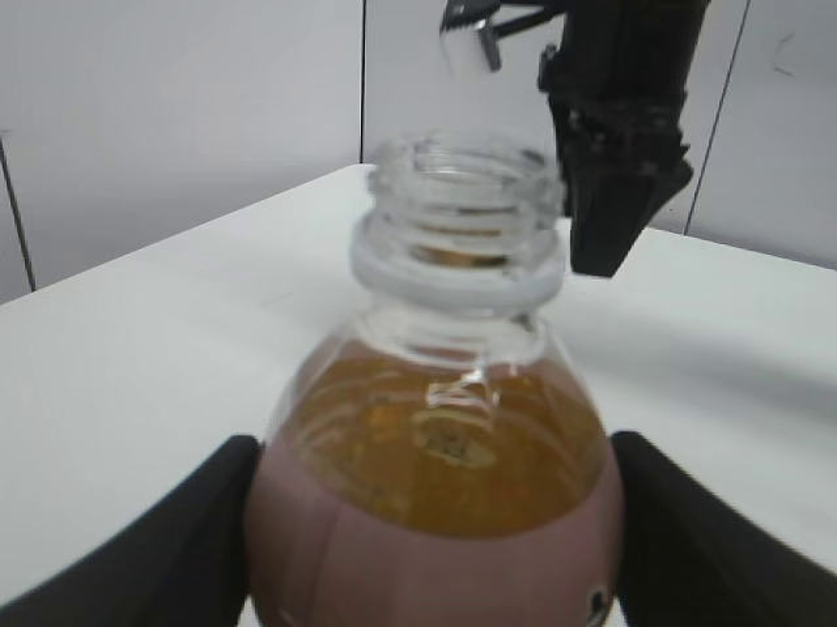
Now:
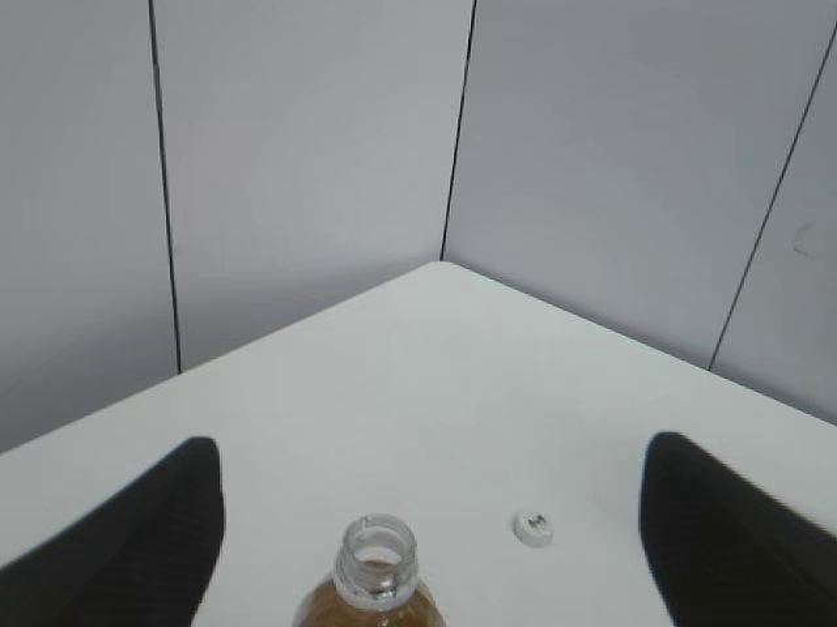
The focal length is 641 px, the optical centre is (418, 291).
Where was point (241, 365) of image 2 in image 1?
[119, 279]
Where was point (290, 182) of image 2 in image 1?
[157, 42]
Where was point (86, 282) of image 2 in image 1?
out of view
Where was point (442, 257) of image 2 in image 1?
[362, 160]
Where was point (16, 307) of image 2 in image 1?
out of view
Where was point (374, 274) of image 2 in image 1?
[283, 182]
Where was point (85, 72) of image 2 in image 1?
out of view
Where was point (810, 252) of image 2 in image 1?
[792, 68]
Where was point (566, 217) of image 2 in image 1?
[505, 81]
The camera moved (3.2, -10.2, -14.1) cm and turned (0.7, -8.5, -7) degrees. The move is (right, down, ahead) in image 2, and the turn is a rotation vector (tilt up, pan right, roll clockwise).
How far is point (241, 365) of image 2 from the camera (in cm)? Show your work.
Same point in image 1: (119, 279)
Lens distortion: small
Without the rotation = (119, 279) rotated by (-0.7, 8.5, 7) degrees = (231, 259)
Shift in y = 259 - 365 = -106 px
Pixels from centre = 259 - 291 = -32 px
Depth = (focal length × move down - pixels from centre × move ahead) / shift = (641 × (-10.2) - (-32) × (-14.1)) / (-106) = (-6538.2 - 451.2) / (-106) = -6989.4 / (-106) = 65.9 cm
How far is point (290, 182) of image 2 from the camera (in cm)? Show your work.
Same point in image 1: (157, 42)
Lens distortion: small
Without the rotation = (157, 42) rotated by (-0.7, 8.5, 7) degrees = (293, 39)
Shift in y = 39 - 182 = -143 px
Pixels from centre = 39 - 291 = -252 px
Depth = (focal length × move down - pixels from centre × move ahead) / shift = (641 × (-10.2) - (-252) × (-14.1)) / (-143) = (-6538.2 - 3553.2) / (-143) = -10091.4 / (-143) = 70.6 cm
